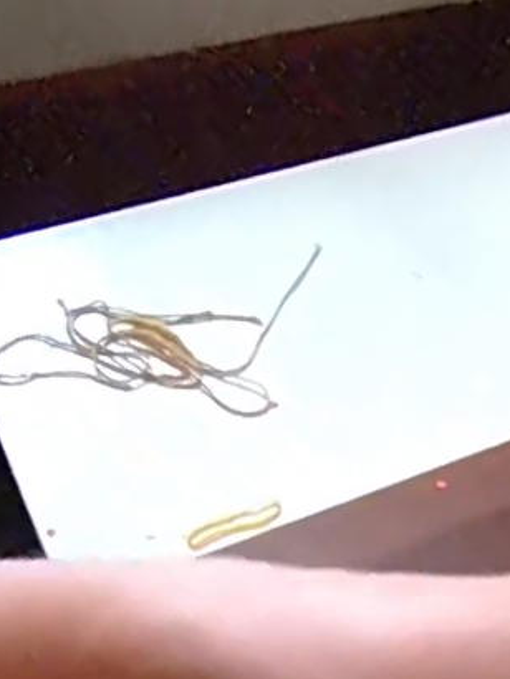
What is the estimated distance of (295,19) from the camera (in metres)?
0.990

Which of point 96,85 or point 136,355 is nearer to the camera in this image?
point 136,355

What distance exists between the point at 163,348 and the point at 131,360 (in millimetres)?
20

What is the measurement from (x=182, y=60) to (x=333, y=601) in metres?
0.805

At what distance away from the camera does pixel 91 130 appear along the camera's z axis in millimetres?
850

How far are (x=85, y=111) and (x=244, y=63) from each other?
7.98 inches

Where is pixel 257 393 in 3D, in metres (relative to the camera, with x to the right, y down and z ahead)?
(0.001, 0.032, 0.542)

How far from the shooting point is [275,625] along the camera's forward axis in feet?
0.606

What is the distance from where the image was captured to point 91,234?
65.8 centimetres

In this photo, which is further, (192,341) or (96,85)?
(96,85)

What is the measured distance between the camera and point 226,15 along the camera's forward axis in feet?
3.165

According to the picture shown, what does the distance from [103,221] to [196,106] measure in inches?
12.53

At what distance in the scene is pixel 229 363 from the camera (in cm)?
56.0

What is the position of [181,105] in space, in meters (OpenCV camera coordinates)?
(-0.073, -0.228, 0.931)

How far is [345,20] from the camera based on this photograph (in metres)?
1.021

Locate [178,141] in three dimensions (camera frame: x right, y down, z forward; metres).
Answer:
(-0.078, -0.195, 0.943)

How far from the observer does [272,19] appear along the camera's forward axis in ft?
3.211

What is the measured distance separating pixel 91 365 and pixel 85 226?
13.9cm

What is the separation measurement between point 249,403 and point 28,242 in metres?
0.206

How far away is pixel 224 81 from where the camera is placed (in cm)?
94.9
